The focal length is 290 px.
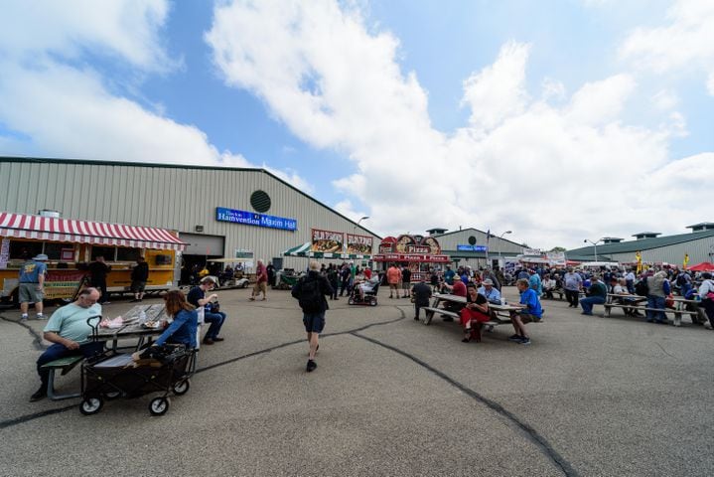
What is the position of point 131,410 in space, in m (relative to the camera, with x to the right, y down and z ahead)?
(-2.65, 2.02, 3.46)

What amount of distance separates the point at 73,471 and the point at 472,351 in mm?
5895

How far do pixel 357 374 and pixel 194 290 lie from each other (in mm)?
3418

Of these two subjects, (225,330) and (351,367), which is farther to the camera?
(225,330)

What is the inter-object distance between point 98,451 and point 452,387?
402 centimetres

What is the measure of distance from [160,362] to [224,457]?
1.45 m

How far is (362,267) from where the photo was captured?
93.8 feet

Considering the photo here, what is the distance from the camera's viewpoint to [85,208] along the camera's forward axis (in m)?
17.5

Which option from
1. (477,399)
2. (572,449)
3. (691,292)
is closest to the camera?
(572,449)

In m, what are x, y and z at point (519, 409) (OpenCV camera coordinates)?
(1.96, 2.06, 3.54)

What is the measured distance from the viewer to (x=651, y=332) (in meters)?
7.95

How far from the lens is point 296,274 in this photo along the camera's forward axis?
1962 centimetres

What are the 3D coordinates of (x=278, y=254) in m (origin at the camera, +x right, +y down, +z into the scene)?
(-6.85, 1.43, 25.72)

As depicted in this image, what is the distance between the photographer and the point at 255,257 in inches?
951

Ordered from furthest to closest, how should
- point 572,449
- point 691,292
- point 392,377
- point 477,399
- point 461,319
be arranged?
point 691,292 > point 461,319 > point 392,377 > point 477,399 > point 572,449

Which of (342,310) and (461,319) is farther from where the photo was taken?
(342,310)

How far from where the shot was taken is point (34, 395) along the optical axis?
12.0ft

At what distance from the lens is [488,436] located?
9.78 ft

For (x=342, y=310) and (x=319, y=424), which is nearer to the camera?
(x=319, y=424)

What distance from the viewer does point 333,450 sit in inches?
108

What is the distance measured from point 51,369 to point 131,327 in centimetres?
102

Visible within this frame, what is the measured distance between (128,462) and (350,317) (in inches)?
274

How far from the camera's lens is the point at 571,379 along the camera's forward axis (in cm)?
453
